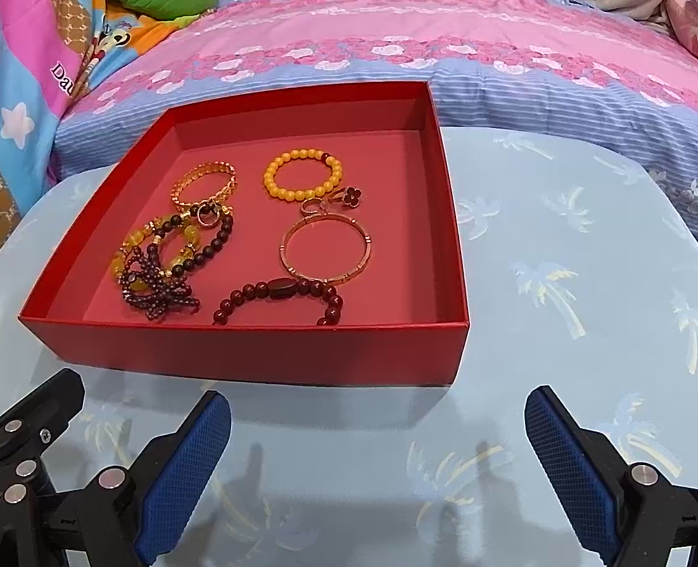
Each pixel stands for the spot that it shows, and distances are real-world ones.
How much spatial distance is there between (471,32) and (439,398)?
1.662 feet

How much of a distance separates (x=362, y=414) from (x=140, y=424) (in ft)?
0.382

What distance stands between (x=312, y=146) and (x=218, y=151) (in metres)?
0.092

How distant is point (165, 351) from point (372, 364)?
0.317 feet

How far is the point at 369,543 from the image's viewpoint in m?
0.132

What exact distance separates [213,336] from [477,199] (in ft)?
0.635

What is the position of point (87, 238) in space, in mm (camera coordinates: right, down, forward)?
(-184, -32, 230)

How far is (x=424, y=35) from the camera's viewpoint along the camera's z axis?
438 millimetres

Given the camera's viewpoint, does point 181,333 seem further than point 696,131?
No

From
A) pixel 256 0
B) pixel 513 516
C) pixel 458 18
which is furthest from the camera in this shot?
pixel 256 0

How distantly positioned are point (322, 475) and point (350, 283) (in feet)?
0.347

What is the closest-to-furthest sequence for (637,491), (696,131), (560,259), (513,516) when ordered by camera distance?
(637,491)
(513,516)
(560,259)
(696,131)

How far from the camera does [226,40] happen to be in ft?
1.654

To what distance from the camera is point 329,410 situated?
0.173 m

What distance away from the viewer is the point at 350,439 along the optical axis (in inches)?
6.42

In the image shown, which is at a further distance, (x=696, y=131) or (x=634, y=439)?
(x=696, y=131)

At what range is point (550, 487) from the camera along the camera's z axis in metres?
0.135

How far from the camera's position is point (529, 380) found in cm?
16.9

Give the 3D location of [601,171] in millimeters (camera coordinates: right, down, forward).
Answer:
(212, -97, 273)

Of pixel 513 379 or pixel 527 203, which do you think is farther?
pixel 527 203

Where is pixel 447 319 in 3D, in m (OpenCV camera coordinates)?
(0.047, 0.017, 0.183)

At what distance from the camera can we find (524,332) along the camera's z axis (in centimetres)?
18.6

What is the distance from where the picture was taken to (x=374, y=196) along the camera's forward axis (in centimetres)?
26.8
